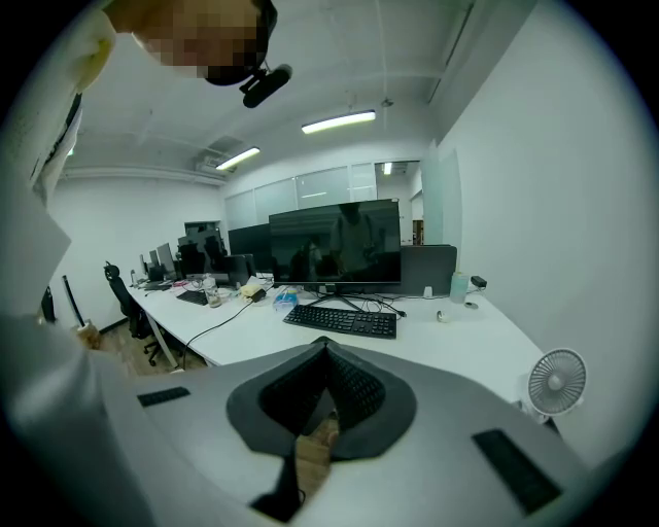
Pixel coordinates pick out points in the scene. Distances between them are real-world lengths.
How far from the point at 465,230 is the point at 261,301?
7.686 ft

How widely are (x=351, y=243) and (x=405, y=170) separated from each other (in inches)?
142.74

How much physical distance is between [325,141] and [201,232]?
298.7 centimetres

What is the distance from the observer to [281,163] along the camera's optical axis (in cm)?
296.9

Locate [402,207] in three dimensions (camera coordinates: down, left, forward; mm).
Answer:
(-1489, -1826, 3551)

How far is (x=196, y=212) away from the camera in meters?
3.174

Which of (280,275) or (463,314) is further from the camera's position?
(280,275)

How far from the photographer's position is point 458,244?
1.776 m

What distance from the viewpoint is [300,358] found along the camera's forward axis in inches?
3.23

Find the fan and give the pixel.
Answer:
(557, 380)

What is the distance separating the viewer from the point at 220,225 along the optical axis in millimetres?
3889

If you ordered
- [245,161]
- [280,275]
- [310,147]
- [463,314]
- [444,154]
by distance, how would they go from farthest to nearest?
[245,161]
[310,147]
[444,154]
[280,275]
[463,314]

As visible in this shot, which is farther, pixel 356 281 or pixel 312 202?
pixel 312 202

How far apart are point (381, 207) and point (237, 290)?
3.413 ft

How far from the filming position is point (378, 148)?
2.436 metres

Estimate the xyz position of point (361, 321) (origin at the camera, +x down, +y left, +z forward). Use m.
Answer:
(0.197, -0.117, 0.532)

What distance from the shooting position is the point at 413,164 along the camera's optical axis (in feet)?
9.100

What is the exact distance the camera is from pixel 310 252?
0.702m
